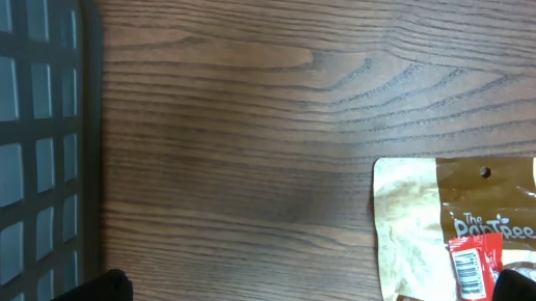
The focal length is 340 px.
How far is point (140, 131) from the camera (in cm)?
24.0
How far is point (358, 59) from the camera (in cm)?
22.9
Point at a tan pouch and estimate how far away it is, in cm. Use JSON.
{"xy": [524, 198], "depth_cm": 23.7}
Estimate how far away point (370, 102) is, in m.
0.234
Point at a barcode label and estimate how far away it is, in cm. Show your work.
Location: (465, 257)
Opposite edges: (464, 251), (473, 299)
Span in pixels = √((473 - 464)² + (299 - 251)²) = 49 px
Physical span ≈ 3.4 cm
Depth = focal length · physical span / span in pixels = 340 · 3.4 / 49 = 23.6 cm
